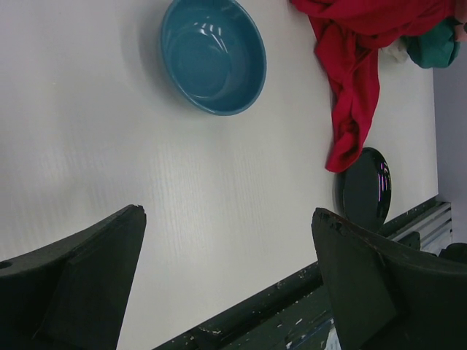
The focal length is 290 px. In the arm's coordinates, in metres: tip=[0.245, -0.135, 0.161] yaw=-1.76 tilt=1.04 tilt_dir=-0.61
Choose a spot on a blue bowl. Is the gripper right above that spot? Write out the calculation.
Blue bowl: at (211, 41)
Going straight down, the gripper lands at: (138, 198)
Error right in the picture ≈ 0.071 m
Error up in the picture ≈ 0.165 m
Picture right, in the arm's axes = (cos(yaw), sin(yaw)) = (cos(-1.76), sin(-1.76)) = (-0.188, -0.982)
Picture up, in the arm's axes = (-sin(yaw), cos(yaw)) = (0.982, -0.188)
Move = error right × picture right + error up × picture up = 0.071 × (-0.188, -0.982) + 0.165 × (0.982, -0.188) = (0.149, -0.101) m
New position = tip + move = (0.245, -0.135) + (0.149, -0.101) = (0.394, -0.236) m
Distance to move = √(0.149² + (-0.101)²) = 0.180 m
Lined up (within 0.02 m)? 0.180 ≥ 0.02, so no
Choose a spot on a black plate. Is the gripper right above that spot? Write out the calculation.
Black plate: at (363, 189)
Going straight down, the gripper lands at: (138, 198)
Error right in the picture ≈ 0.380 m
Error up in the picture ≈ 0.006 m
Picture right, in the arm's axes = (cos(yaw), sin(yaw)) = (cos(-1.76), sin(-1.76)) = (-0.188, -0.982)
Picture up, in the arm's axes = (-sin(yaw), cos(yaw)) = (0.982, -0.188)
Move = error right × picture right + error up × picture up = 0.380 × (-0.188, -0.982) + 0.006 × (0.982, -0.188) = (-0.066, -0.374) m
New position = tip + move = (0.245, -0.135) + (-0.066, -0.374) = (0.179, -0.509) m
Distance to move = √((-0.066)² + (-0.374)²) = 0.380 m
Lined up (within 0.02 m)? 0.380 ≥ 0.02, so no
